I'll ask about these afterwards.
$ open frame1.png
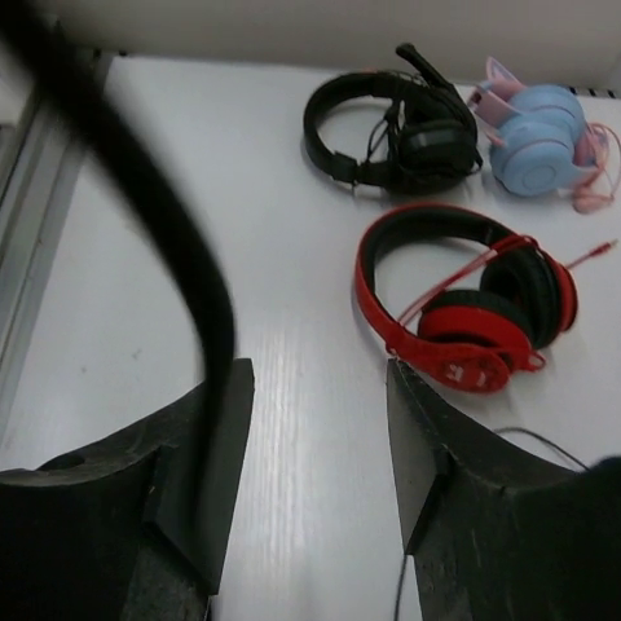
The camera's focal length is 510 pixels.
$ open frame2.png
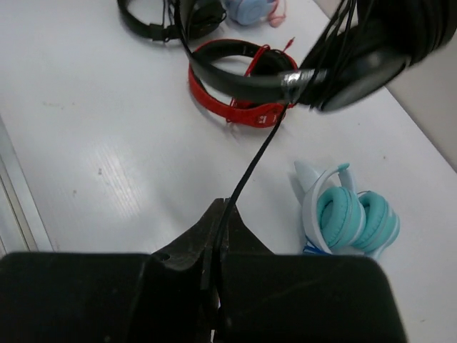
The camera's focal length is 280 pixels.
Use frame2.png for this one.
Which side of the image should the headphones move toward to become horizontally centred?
left
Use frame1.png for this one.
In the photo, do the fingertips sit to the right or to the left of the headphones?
left
